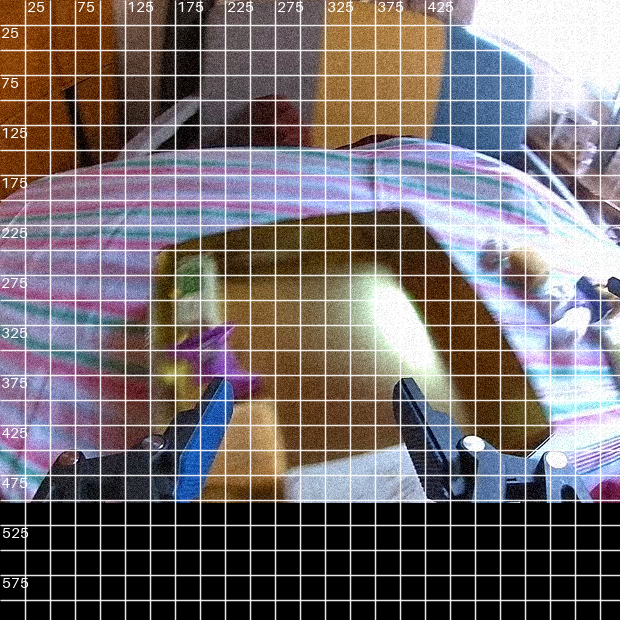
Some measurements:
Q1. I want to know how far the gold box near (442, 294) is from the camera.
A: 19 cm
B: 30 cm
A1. B

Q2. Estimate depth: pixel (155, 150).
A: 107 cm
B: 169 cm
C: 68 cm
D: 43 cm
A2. C

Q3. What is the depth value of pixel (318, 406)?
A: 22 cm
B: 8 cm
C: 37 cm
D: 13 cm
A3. A

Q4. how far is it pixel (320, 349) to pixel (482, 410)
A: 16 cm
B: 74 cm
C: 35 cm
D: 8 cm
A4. A

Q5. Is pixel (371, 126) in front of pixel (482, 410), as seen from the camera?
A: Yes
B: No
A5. B

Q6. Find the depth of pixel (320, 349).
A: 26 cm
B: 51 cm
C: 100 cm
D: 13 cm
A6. A

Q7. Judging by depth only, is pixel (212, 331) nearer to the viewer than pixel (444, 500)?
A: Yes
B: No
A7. B

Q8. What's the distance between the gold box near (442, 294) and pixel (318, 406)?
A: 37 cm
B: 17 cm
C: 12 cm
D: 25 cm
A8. B

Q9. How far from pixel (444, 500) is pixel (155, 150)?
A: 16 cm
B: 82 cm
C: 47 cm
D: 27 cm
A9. B

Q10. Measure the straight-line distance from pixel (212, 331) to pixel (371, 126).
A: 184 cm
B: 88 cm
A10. B

